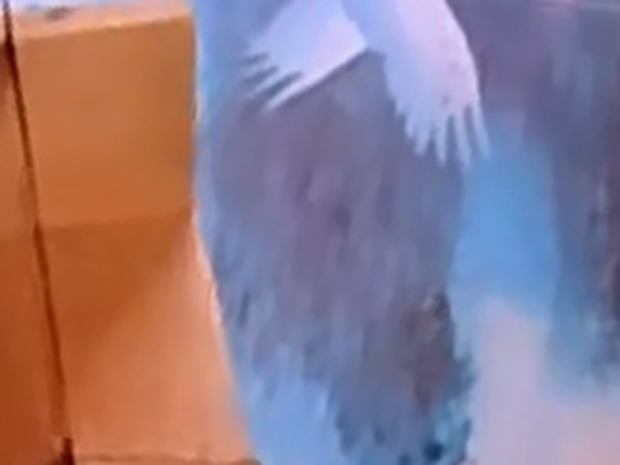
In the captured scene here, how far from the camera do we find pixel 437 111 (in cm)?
45.8

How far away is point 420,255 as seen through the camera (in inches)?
17.00

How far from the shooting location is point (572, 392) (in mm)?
413

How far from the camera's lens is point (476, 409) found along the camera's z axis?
1.340 ft

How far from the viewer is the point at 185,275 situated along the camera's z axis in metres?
0.411

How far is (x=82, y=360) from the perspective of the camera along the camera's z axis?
399 mm

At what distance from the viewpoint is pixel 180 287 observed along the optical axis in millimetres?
410

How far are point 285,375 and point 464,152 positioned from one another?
2.95 inches

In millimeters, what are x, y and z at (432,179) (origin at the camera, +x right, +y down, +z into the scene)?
(28, -12, 445)

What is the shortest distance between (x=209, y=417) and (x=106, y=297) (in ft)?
0.120

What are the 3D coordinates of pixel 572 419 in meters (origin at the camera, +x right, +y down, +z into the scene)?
(0.054, 0.039, 0.409)

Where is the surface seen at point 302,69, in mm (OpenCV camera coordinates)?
(-2, -39, 461)

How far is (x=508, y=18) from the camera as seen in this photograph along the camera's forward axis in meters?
0.478

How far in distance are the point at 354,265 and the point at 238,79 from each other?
59mm

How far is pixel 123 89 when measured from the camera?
38.9 cm

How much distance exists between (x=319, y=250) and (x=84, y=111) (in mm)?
71
